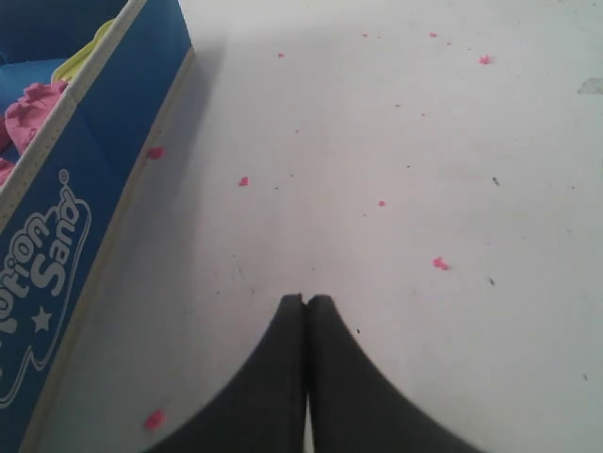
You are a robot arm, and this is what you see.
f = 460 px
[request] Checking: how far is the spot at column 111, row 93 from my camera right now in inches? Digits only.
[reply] 12.5
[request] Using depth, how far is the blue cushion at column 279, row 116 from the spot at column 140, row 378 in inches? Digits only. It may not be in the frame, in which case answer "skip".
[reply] skip
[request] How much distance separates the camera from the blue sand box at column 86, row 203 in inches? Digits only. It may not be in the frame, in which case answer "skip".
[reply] 11.1
